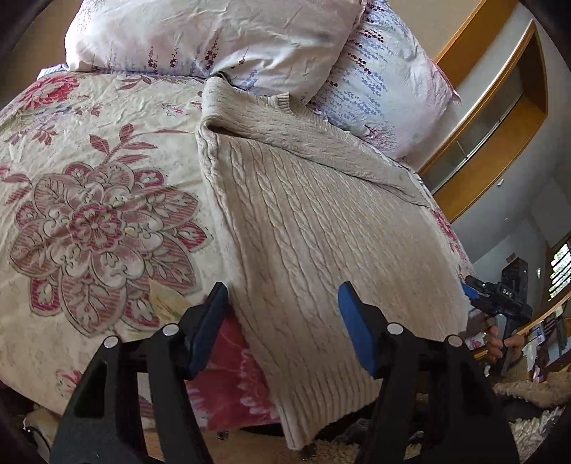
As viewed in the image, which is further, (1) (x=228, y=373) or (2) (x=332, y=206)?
(2) (x=332, y=206)

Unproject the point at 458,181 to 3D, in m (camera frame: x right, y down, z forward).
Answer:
(1.441, -0.427, 1.357)

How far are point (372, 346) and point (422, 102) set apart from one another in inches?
24.26

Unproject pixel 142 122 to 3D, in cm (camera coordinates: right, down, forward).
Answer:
(-14.5, -11.3, 16.9)

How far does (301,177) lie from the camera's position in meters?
0.23

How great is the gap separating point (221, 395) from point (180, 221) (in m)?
0.11

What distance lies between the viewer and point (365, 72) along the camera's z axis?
14.43 inches

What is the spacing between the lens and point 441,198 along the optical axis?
1.50 meters

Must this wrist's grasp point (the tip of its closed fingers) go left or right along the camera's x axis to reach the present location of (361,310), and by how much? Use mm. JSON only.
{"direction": "right", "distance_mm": 34}

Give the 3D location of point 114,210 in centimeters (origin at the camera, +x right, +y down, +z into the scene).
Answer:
(-10.9, -1.5, 10.9)

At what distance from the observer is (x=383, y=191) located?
0.35 m

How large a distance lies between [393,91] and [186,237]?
0.54 meters

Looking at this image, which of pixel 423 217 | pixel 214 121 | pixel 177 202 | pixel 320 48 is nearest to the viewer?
pixel 177 202

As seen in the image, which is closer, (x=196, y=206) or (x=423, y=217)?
(x=196, y=206)

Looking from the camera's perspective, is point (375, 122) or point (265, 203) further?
point (375, 122)

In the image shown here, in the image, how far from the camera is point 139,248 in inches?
4.23

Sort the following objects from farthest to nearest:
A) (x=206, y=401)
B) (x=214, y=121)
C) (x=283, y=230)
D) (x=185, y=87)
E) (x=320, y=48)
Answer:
(x=320, y=48)
(x=185, y=87)
(x=214, y=121)
(x=283, y=230)
(x=206, y=401)

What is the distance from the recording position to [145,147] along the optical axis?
15.2cm

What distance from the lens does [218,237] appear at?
13.1 cm

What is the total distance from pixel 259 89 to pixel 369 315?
395mm

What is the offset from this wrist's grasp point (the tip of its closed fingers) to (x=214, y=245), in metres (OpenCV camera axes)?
(-0.045, -0.027, 0.006)

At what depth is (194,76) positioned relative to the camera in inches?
11.22

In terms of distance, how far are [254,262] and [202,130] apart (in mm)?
134

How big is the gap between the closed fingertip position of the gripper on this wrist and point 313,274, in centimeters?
3.3

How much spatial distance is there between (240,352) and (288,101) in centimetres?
39.9

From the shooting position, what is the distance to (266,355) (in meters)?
0.10

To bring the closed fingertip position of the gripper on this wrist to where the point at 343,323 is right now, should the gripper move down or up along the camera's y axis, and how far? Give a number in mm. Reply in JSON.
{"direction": "down", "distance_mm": 28}
